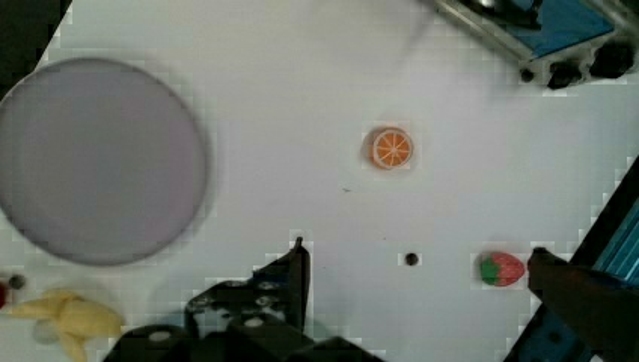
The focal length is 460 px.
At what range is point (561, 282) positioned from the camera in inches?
5.88

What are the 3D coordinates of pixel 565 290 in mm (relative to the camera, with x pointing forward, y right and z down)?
(147, 75, 36)

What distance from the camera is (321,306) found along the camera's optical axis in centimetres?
50.7

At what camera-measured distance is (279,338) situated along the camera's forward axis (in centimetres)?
9.6

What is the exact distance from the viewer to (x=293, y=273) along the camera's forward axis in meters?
0.130

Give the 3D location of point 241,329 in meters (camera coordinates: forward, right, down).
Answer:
(0.099, -0.018, 0.033)

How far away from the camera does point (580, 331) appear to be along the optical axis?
0.446 feet

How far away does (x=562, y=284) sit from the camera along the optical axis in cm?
14.8

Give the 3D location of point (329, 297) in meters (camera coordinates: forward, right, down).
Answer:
(0.507, 0.003, 0.133)

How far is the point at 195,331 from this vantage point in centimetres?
10.1

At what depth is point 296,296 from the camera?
11.8 cm

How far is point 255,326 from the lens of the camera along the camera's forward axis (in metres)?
0.100
